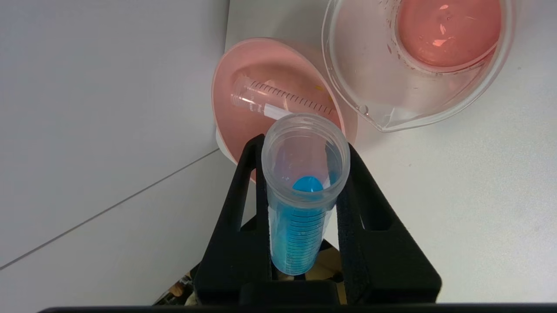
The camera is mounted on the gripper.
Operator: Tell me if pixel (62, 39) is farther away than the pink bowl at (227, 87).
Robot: no
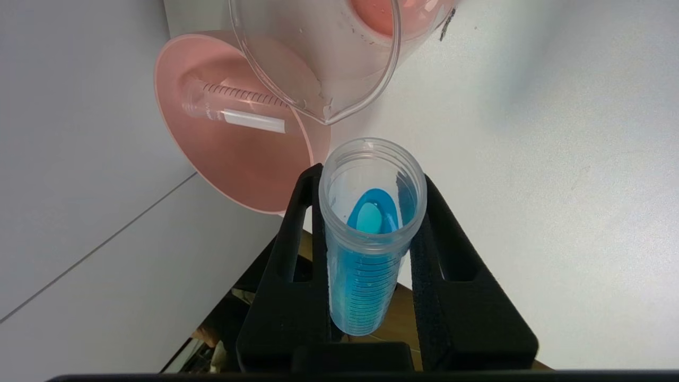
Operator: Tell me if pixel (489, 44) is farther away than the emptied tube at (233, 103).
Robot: no
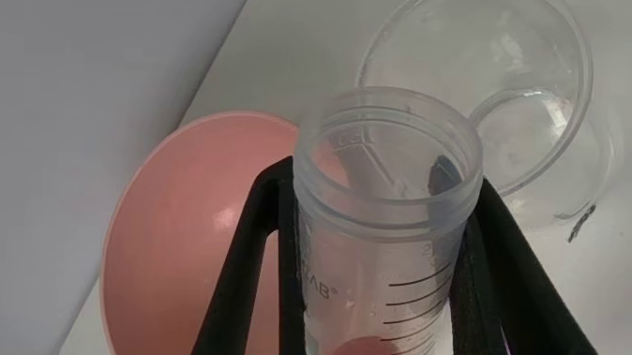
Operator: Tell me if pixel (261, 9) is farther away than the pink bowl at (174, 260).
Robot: yes
